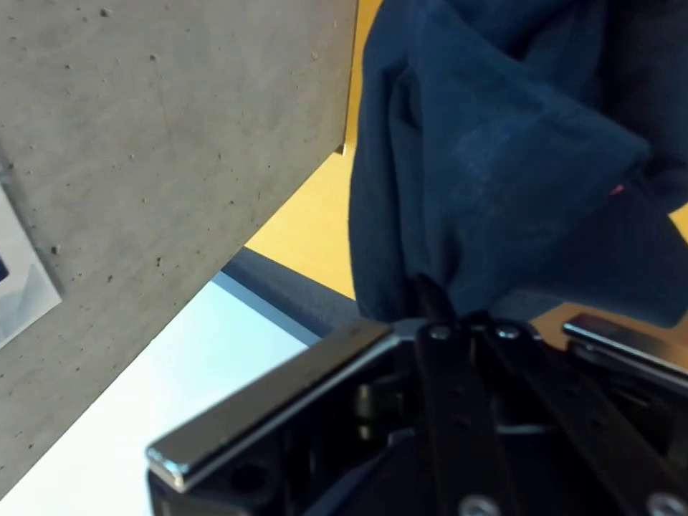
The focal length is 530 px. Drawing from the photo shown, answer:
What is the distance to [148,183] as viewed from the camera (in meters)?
0.56

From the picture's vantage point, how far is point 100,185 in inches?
19.67

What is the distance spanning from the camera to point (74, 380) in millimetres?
580

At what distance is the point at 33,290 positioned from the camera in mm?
477

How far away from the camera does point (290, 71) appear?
73.4 centimetres

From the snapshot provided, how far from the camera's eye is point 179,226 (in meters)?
0.64

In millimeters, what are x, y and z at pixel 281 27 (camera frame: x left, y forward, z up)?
(79, 670, 293)

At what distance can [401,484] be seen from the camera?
8.3 cm

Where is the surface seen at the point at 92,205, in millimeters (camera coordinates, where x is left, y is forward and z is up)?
(236, 501, 50)

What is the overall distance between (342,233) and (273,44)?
0.62 metres

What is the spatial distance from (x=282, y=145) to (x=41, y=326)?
42.7cm

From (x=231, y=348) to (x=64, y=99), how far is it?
2177 millimetres

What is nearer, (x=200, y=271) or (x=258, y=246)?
(x=200, y=271)

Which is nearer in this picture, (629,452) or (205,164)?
(629,452)

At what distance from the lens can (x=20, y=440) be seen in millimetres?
542

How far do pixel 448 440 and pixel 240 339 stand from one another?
8.365 ft

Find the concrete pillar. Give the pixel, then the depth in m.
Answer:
(133,142), 0.516 m

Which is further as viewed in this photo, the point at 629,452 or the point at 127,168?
the point at 127,168
